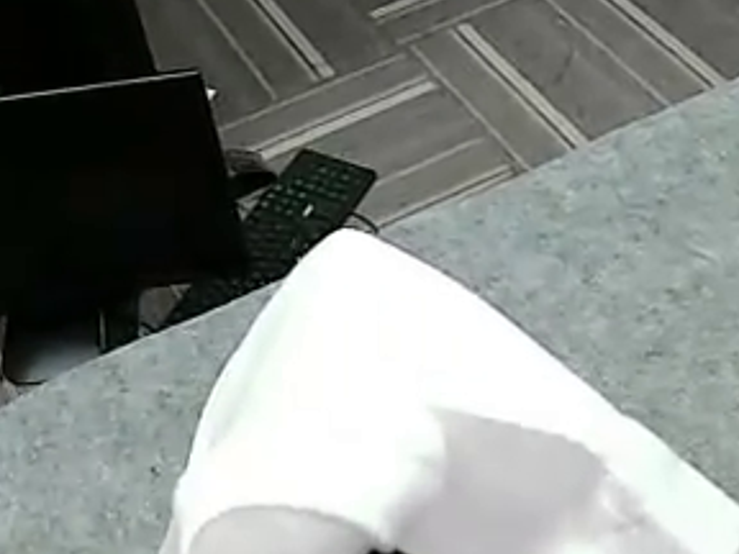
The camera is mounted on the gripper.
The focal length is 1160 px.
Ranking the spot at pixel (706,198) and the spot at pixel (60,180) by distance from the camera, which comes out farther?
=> The spot at pixel (60,180).
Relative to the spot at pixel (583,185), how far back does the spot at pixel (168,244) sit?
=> ~61.8 centimeters.
